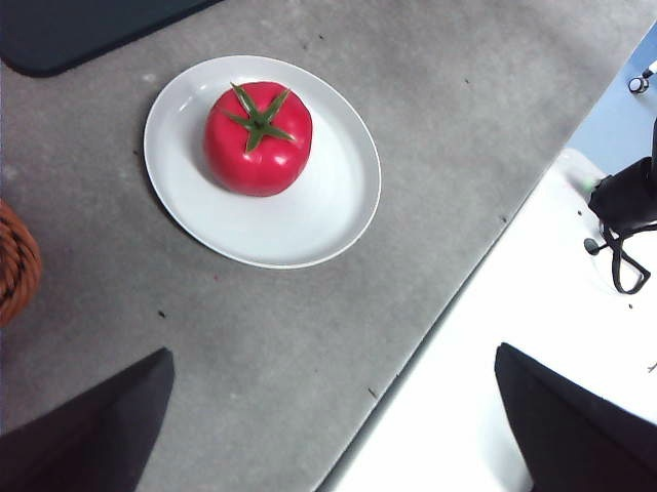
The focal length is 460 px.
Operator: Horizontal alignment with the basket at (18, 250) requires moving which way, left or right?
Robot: Easy: left.
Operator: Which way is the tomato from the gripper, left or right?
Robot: From what I can see, left.
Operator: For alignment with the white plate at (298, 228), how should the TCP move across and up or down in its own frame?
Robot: The gripper should go 31 mm to the left and 45 mm down.
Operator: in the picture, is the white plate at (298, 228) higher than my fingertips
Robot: Yes.
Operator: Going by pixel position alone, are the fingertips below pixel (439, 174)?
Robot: Yes.
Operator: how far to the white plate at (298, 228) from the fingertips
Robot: About 254 mm straight-line.
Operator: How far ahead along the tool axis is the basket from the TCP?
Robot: Roughly 118 mm ahead of the tips.
